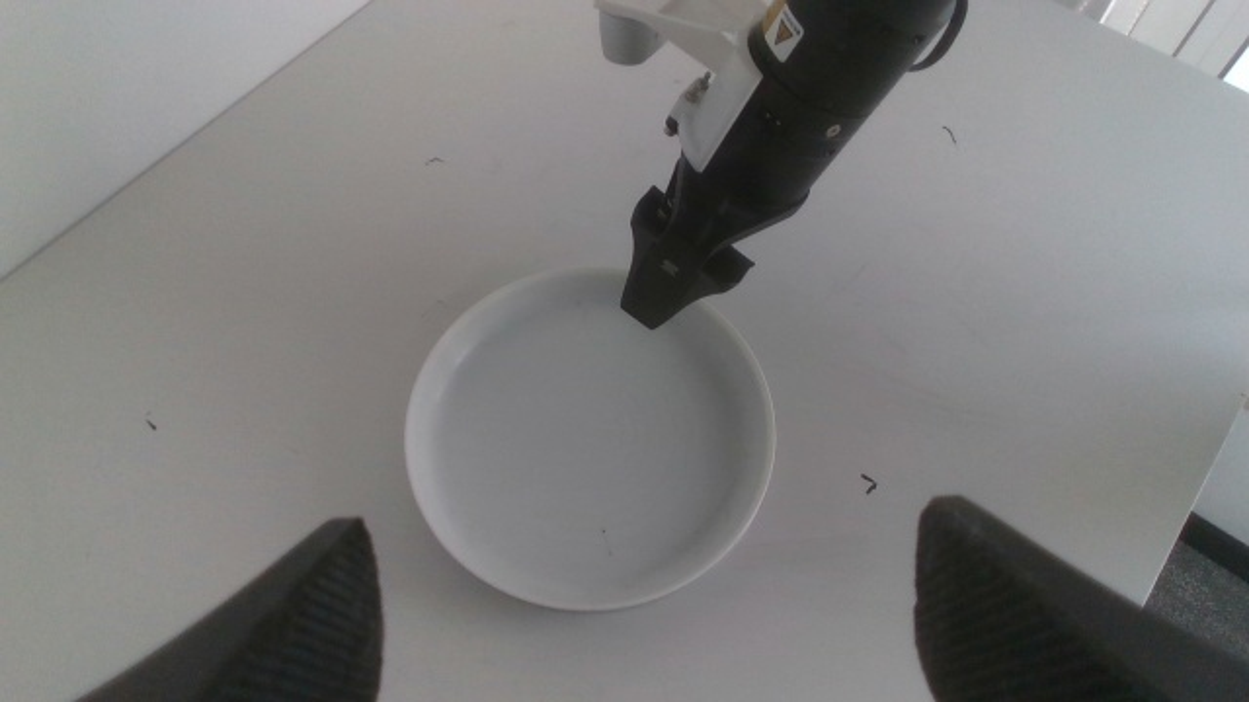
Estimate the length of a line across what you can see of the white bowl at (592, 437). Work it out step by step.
Real span ≈ 19.4 cm
Edge pixels: (417, 379), (758, 505)
Span in pixels = √((758 − 417)² + (505 − 379)²) = 364 px
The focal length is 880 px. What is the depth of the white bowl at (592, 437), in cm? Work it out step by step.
Depth = focal length × real span / span in pixels = 880 × 19.4 / 364 = 46.9 cm
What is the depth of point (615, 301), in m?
0.53
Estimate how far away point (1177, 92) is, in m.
0.61
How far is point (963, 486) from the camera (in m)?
0.47
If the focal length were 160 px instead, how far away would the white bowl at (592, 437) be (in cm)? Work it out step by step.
Depth = focal length × real span / span in pixels = 160 × 19.4 / 364 = 8.5 cm
